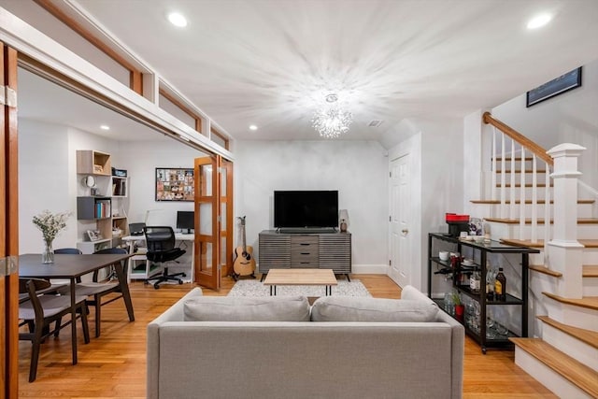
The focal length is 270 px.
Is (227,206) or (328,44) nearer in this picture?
(328,44)

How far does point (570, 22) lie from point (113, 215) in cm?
605

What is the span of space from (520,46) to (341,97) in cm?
148

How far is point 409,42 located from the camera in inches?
74.5

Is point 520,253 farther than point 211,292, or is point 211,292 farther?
point 211,292

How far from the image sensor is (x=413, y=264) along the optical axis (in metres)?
3.87

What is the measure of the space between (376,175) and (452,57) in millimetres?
3019

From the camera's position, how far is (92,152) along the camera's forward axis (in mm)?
4238

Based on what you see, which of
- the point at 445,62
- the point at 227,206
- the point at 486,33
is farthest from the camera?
the point at 227,206

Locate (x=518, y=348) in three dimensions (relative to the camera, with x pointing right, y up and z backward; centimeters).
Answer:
(183, -124, -228)

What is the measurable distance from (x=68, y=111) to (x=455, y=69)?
4419mm

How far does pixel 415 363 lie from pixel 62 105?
14.3ft

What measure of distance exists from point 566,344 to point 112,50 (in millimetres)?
4050

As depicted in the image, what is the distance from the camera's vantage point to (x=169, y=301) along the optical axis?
3.75 m

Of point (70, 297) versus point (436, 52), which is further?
point (70, 297)

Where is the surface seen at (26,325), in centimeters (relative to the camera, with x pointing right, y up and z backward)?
(-301, -139, -302)

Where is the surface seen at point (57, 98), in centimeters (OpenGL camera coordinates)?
(-269, 112, -304)

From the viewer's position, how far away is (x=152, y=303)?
144 inches

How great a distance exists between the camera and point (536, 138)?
12.2 feet

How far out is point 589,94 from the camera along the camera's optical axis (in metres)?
3.14

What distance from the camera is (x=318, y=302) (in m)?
1.61

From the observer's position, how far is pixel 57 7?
152 cm

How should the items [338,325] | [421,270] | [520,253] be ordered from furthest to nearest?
[421,270] → [520,253] → [338,325]
